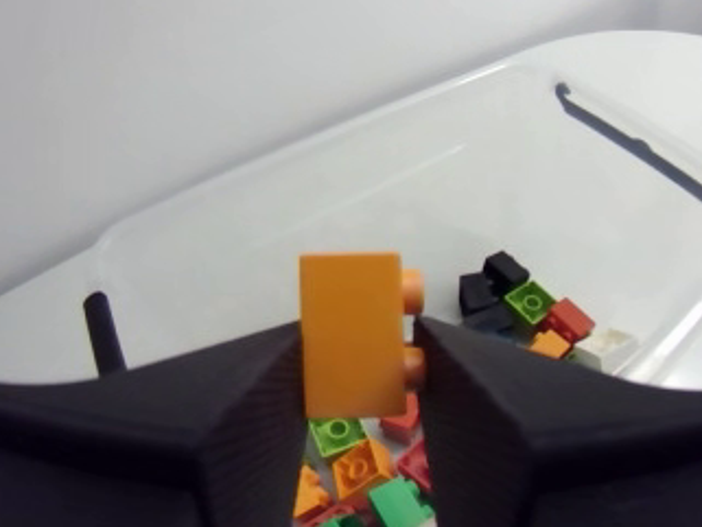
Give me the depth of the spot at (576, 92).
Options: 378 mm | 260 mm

260 mm

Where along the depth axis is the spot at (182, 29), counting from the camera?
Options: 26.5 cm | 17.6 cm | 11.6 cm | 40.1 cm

40.1 cm

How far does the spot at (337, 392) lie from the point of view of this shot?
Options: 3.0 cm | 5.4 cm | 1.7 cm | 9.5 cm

9.5 cm

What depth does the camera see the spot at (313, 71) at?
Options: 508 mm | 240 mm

508 mm

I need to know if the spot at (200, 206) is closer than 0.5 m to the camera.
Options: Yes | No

Yes

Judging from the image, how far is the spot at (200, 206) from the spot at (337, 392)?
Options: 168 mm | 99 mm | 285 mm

168 mm

